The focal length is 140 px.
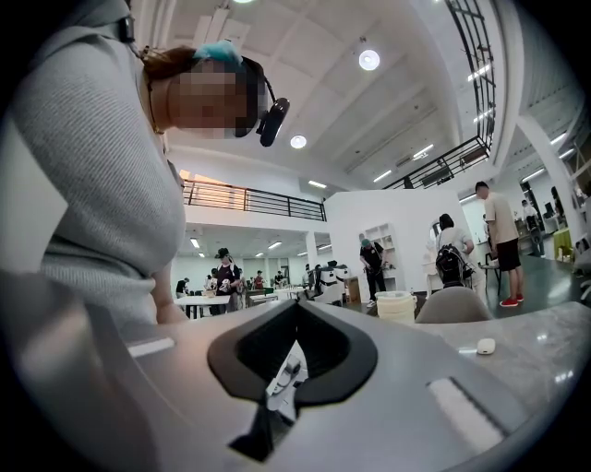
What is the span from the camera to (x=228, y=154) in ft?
13.406

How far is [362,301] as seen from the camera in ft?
9.917

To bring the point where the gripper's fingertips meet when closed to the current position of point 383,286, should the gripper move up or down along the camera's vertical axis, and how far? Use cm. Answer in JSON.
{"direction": "down", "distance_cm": 118.2}

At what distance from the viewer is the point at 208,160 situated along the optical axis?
370.3 cm

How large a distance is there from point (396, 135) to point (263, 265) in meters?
9.028

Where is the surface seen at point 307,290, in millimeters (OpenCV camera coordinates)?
(170, 1320, 2950)

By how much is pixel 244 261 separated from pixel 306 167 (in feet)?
18.086

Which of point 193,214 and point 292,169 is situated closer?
point 193,214

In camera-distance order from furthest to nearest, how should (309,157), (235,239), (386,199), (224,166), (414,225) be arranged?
1. (309,157)
2. (235,239)
3. (224,166)
4. (386,199)
5. (414,225)

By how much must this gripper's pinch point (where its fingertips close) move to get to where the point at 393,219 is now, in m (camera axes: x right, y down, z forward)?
(2.317, -0.340, 2.923)

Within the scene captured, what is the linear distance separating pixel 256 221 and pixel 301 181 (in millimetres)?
3590

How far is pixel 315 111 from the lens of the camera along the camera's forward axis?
155.33 inches

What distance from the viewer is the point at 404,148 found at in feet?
17.126

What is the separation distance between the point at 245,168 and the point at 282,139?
2046mm

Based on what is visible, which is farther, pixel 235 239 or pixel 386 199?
pixel 235 239

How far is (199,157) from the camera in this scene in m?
3.555

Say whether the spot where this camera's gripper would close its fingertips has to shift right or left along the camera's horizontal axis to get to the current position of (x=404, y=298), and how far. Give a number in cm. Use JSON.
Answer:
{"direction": "right", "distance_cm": 24.5}

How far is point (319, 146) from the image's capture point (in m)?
5.475

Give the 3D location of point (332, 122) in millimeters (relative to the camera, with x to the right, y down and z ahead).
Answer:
(1253, -4111, 4361)

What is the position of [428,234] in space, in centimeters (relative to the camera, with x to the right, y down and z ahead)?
(277.9, 6.6, 235.6)

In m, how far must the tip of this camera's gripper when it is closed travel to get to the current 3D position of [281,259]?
7.909

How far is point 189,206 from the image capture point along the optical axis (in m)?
2.966

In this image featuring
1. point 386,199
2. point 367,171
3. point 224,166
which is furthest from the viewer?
point 367,171

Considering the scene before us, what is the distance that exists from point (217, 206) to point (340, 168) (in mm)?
6079

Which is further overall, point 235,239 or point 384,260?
point 235,239

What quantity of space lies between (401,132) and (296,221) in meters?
5.828

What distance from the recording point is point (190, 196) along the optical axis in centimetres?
308.8
